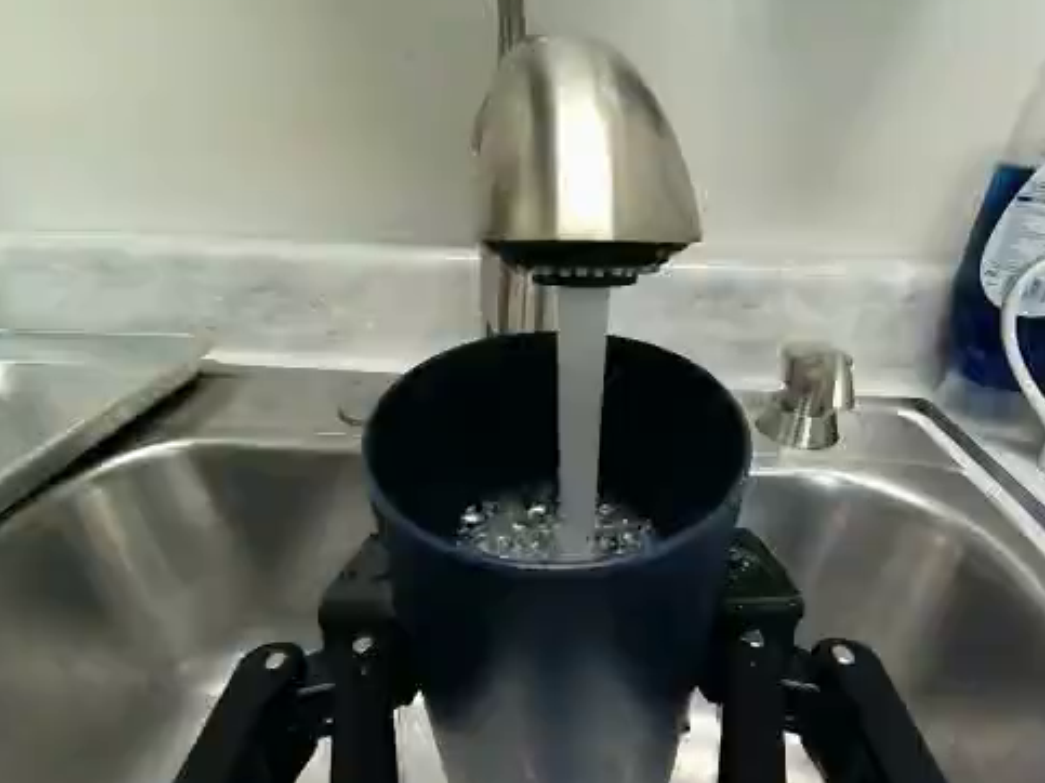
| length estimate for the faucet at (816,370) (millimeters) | 67 |
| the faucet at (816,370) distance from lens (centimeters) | 31.9 |
